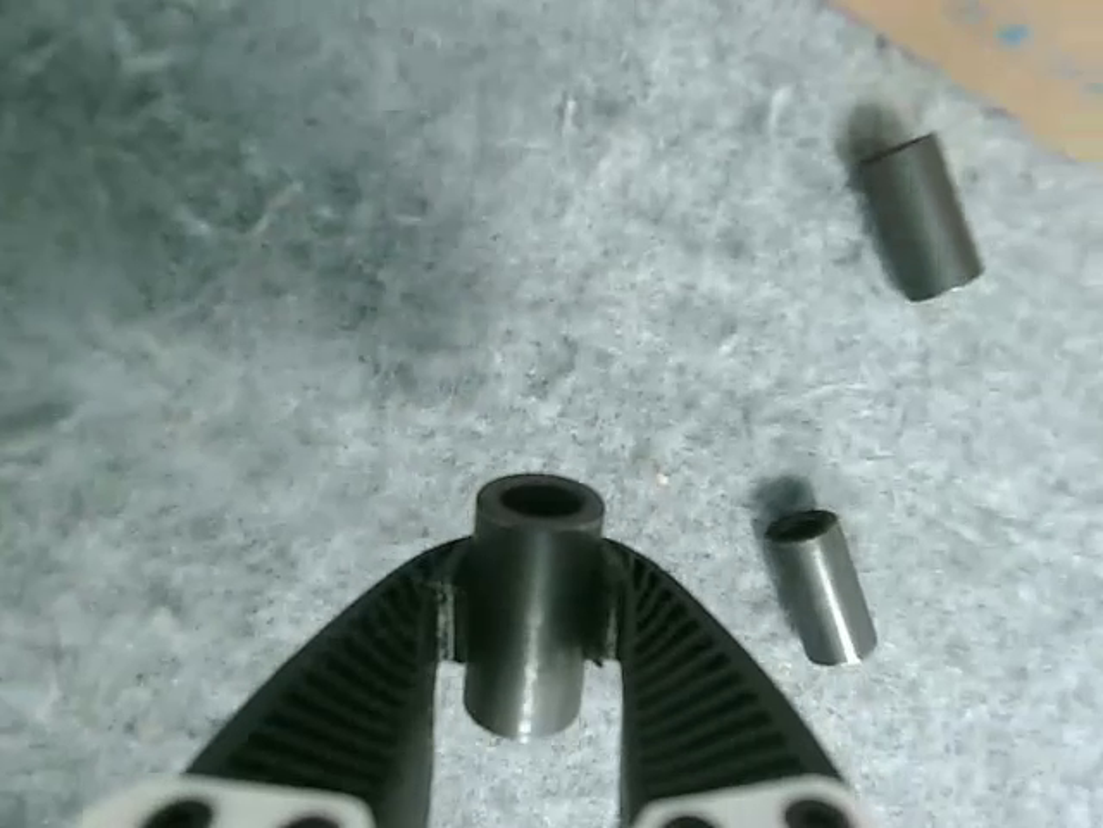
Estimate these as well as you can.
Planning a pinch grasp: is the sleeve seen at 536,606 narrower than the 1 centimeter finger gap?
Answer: no
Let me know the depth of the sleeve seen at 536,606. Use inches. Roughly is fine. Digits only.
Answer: 4
